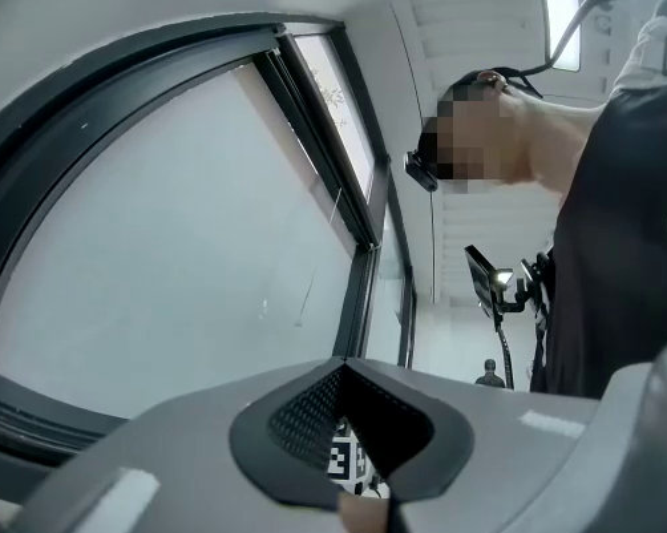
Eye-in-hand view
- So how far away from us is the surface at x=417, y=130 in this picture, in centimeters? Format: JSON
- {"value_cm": 127.9}
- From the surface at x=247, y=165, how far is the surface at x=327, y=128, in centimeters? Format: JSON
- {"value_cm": 26.6}
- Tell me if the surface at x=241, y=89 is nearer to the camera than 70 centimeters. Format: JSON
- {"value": true}
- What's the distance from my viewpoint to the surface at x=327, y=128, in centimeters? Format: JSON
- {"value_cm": 51.1}
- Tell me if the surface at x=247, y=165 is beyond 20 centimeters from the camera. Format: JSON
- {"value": true}
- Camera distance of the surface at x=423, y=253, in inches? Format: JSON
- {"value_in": 100.1}
